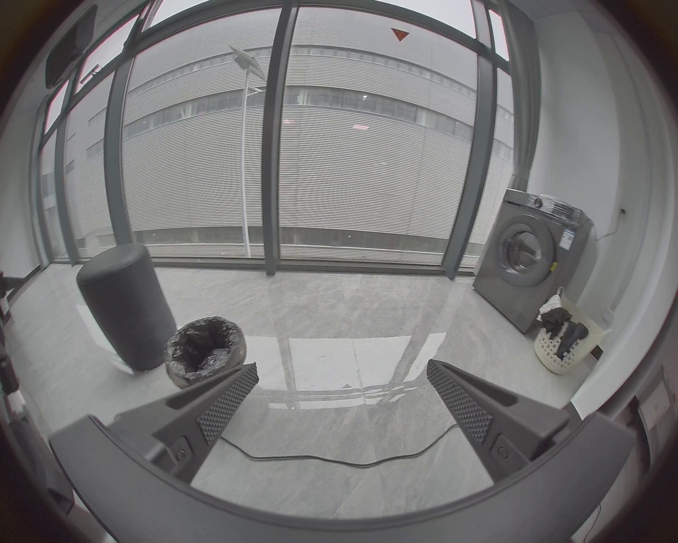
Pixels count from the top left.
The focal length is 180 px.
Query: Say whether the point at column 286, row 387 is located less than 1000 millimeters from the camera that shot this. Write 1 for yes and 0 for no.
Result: 1
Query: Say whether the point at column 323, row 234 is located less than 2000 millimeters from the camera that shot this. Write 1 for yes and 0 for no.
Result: 1
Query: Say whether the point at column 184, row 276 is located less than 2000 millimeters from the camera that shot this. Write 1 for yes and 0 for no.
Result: 1
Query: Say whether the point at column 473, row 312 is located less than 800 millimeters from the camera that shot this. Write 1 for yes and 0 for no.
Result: 0
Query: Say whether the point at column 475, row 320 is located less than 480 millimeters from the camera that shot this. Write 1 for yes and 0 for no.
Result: 0
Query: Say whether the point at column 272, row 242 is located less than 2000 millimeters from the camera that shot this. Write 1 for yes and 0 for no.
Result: 1
